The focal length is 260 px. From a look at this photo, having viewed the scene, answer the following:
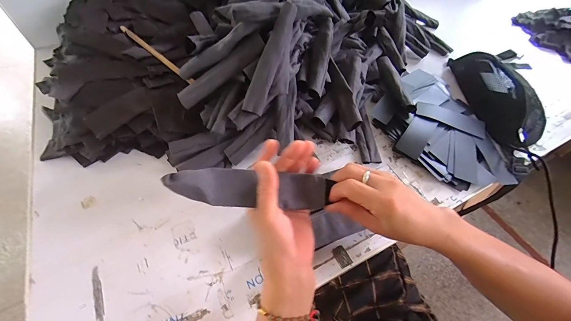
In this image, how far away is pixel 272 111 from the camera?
0.50m

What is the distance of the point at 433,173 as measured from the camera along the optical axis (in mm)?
507

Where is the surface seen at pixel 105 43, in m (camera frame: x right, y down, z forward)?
(-0.397, -0.257, 0.582)

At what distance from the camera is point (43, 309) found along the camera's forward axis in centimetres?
36.4

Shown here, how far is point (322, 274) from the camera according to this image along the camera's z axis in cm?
40.3

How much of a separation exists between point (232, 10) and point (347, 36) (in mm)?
324

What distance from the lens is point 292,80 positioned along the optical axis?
499 millimetres

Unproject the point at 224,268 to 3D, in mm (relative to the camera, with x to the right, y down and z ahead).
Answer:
(-94, 167, 408)

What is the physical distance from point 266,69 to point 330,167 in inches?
8.65

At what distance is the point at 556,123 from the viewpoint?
0.61 metres

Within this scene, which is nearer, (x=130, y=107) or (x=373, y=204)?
(x=373, y=204)

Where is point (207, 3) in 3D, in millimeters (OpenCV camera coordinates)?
(-217, -438, 737)

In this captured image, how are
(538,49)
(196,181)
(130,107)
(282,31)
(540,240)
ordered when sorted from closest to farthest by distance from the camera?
(196,181) < (282,31) < (130,107) < (538,49) < (540,240)

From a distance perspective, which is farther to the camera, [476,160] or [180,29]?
[180,29]

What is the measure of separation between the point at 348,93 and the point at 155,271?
472 millimetres

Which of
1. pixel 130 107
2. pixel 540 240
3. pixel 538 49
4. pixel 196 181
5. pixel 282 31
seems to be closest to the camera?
pixel 196 181

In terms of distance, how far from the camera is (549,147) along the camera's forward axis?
1.851 feet

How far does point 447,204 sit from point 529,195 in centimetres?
119.9

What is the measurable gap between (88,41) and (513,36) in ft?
4.10

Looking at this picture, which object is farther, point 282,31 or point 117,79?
point 117,79

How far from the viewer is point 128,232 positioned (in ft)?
1.43

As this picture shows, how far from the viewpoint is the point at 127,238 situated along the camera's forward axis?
430mm

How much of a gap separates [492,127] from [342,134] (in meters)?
0.36
